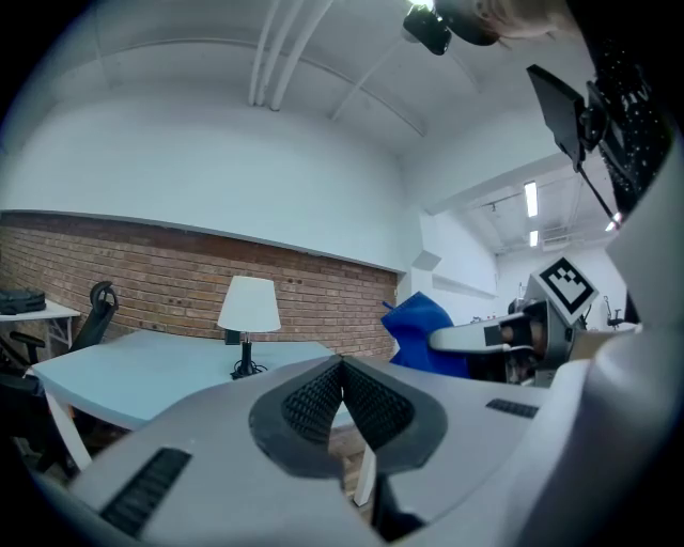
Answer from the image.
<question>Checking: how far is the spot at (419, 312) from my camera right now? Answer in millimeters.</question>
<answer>184 mm</answer>
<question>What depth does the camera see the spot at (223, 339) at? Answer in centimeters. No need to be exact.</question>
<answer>88 cm</answer>
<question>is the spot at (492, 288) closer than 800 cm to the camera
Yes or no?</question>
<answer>Yes</answer>
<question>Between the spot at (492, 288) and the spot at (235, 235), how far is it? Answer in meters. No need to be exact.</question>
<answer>5.85 m</answer>
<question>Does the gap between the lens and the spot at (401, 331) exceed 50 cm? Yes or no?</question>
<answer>No</answer>
